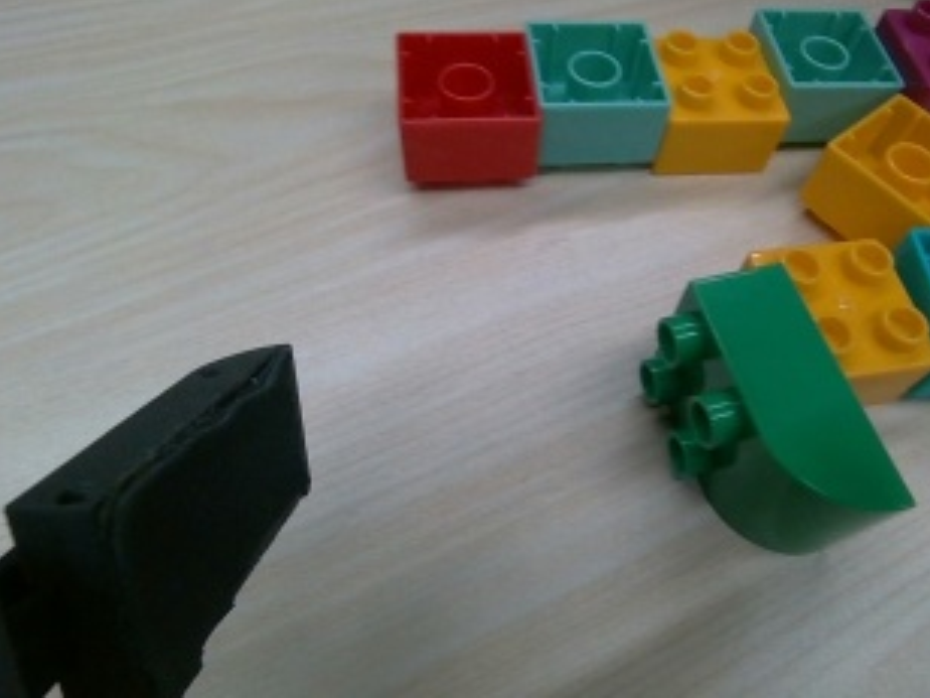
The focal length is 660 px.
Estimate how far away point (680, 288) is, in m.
0.157
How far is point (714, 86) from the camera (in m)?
0.159
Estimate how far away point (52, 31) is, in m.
0.180
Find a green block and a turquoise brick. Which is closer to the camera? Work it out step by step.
Green block: at (777, 442), depth: about 10.4 cm
Turquoise brick: at (599, 80), depth: about 16.8 cm
Comparison: 10.4 < 16.8
Answer: green block
